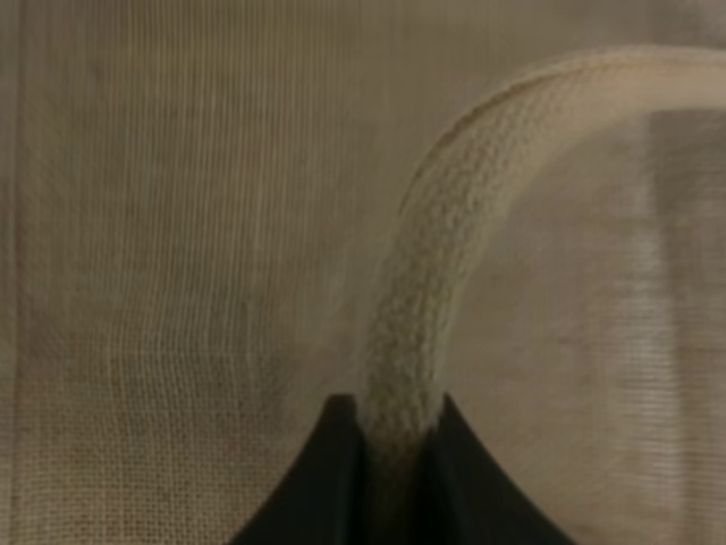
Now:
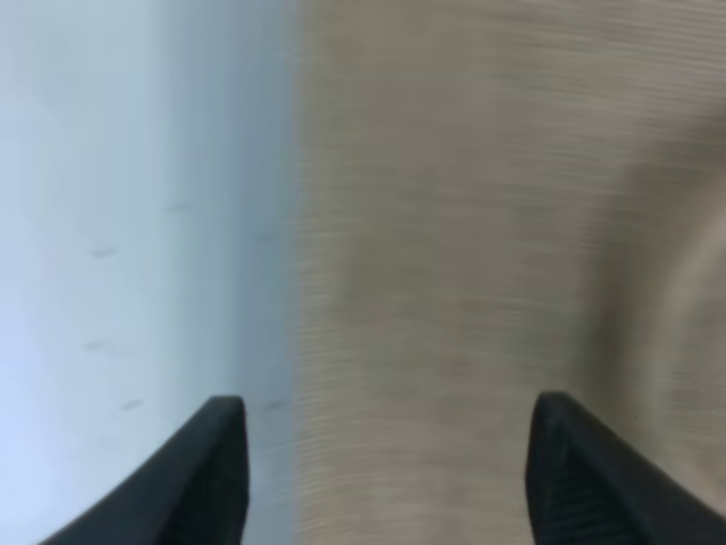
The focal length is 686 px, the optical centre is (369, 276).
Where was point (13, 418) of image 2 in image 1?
out of view
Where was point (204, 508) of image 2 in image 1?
on the gripper
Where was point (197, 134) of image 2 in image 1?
out of view
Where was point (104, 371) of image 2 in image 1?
out of view
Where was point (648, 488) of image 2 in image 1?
on the gripper
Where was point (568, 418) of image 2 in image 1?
on the gripper
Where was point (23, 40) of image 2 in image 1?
out of view
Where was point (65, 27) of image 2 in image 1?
out of view
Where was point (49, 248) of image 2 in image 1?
out of view
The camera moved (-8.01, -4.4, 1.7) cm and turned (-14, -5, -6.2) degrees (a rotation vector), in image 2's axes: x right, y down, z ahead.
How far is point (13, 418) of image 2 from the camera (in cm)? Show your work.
Same point in image 1: out of view, so can't triangulate
Depth by eye ≈ 24.8 cm
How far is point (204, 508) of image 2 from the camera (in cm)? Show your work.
Same point in image 1: it moves with the camera, so can't triangulate
Depth by eye ≈ 11.0 cm
